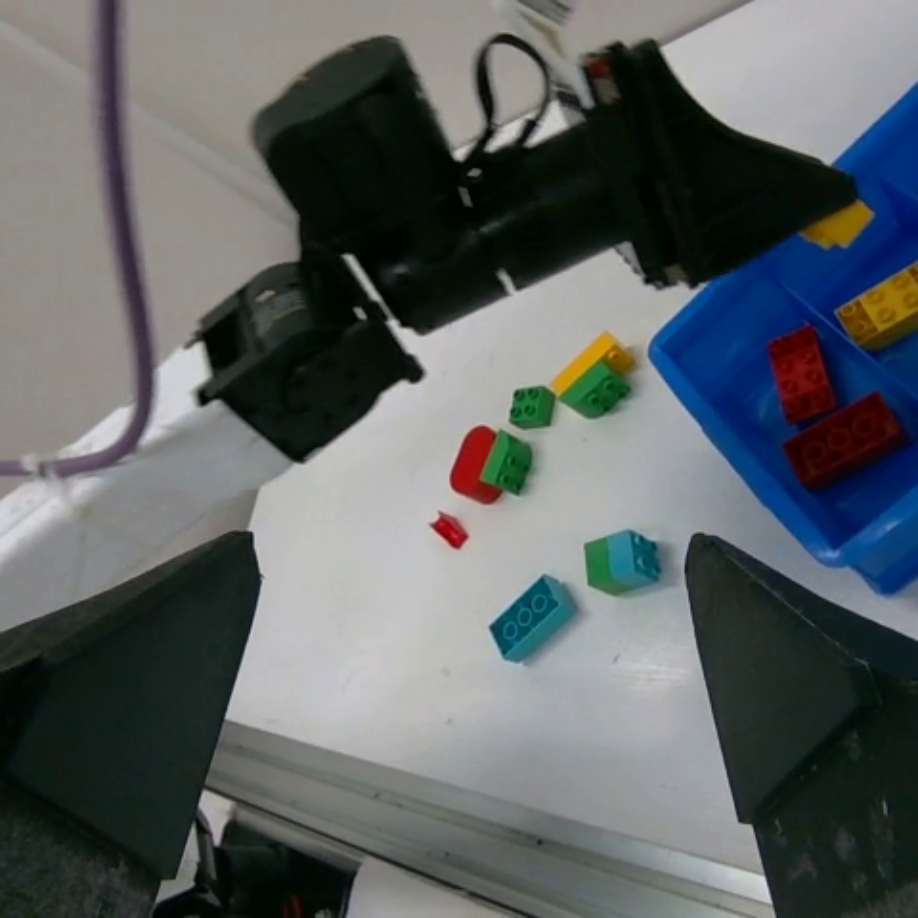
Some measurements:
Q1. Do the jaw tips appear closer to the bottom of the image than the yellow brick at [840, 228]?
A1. Yes

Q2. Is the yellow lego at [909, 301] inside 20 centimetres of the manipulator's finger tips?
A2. No

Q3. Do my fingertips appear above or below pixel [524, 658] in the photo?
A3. Above

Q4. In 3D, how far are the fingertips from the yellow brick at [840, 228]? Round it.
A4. ~28 centimetres

